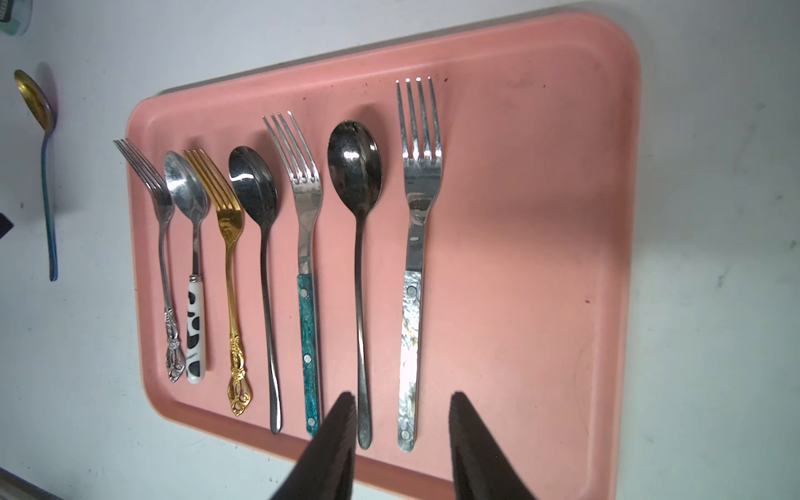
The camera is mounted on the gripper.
1. Calculate the end-effector-frame translation, excluding approach, that aligns the gripper with the silver fork seen at [143, 167]. Report lengths in mm. No need to be exact. Format: JSON Positive means right and up.
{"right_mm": -224, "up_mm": 37}
2. Calculate the end-effector-frame translation, excluding approach, that aligns the gripper with the pink tray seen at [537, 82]. Report lengths in mm. No need to be exact. Format: JSON Positive means right and up.
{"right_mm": 75, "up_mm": 95}
3. Looking at this photo, what's the depth of the silver fork seen at [143, 167] (mm)? No need to be exact. Format: JSON
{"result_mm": 241}
4. How far in the gripper's pointing direction does the pink tray lie beyond the fingertips (mm)? No need to be exact. Format: JSON
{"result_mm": 115}
